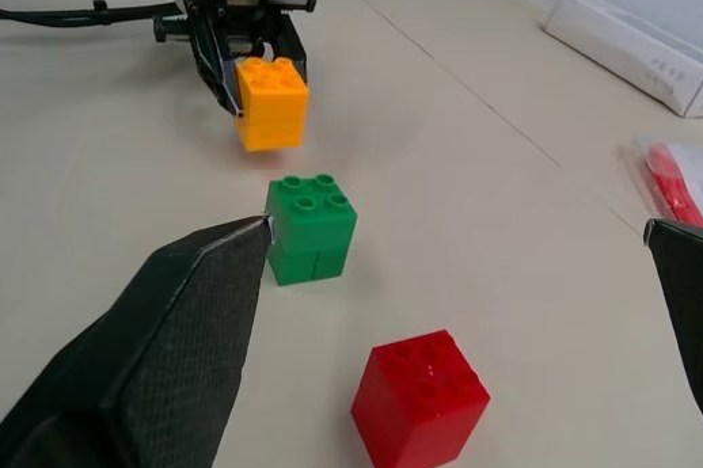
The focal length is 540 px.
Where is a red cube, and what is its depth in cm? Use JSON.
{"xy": [420, 406], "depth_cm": 16.4}
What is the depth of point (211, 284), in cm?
7.4
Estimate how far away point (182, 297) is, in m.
0.07
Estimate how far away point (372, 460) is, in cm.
18.4
